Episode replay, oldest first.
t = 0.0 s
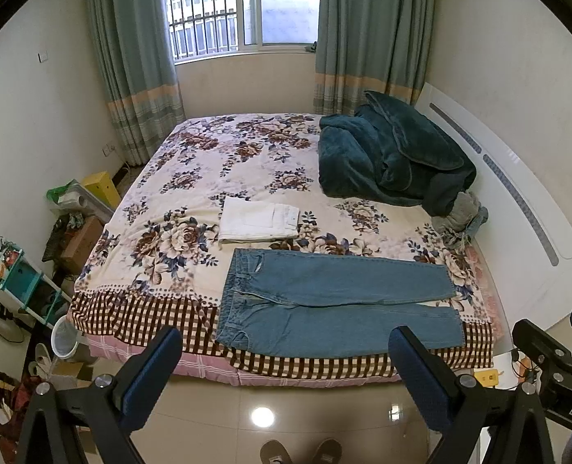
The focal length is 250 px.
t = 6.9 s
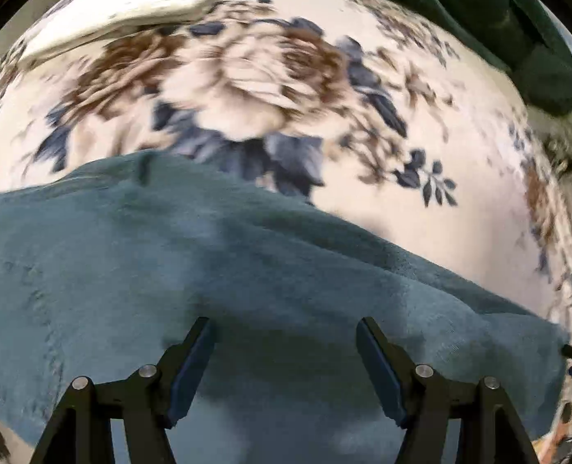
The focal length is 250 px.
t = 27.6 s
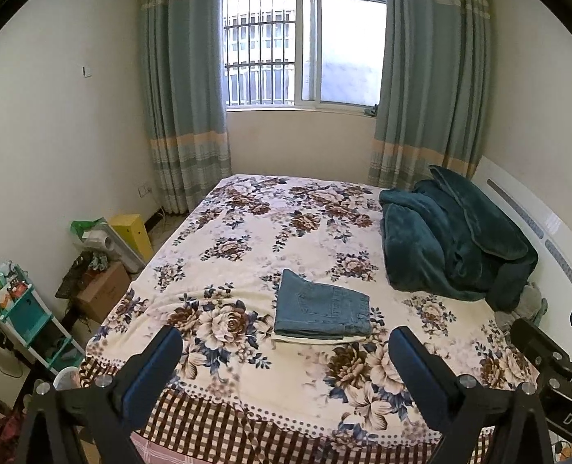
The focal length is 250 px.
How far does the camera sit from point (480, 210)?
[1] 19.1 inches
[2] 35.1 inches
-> [2]
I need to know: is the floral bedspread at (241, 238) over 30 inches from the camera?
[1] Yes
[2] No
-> [1]
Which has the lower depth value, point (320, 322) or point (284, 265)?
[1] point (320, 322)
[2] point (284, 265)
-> [1]
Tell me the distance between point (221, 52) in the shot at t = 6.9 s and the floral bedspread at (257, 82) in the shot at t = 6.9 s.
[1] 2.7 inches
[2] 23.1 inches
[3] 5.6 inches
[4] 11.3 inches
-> [1]
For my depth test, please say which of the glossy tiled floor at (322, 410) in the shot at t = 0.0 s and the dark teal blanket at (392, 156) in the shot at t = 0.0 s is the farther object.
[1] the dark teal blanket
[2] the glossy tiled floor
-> [1]
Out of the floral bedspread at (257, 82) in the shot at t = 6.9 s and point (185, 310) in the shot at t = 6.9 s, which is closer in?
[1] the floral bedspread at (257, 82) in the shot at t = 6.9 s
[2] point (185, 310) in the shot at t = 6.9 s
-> [2]
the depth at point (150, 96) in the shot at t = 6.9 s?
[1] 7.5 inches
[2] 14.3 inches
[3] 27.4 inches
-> [1]
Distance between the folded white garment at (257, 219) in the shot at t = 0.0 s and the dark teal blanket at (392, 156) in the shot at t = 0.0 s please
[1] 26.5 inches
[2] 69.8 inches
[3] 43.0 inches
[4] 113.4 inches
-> [1]
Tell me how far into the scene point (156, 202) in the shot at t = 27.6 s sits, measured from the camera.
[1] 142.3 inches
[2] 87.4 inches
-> [2]
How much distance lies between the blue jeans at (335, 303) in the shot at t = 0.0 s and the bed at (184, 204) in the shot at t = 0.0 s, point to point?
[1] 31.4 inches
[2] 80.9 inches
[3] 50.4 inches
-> [1]
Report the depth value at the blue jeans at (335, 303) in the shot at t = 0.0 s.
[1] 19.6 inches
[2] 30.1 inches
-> [2]
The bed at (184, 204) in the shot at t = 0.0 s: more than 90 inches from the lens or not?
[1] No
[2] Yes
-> [1]
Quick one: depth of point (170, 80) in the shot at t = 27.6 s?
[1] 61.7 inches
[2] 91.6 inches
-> [1]
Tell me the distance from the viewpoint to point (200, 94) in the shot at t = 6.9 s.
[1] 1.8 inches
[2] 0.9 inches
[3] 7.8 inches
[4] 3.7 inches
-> [3]
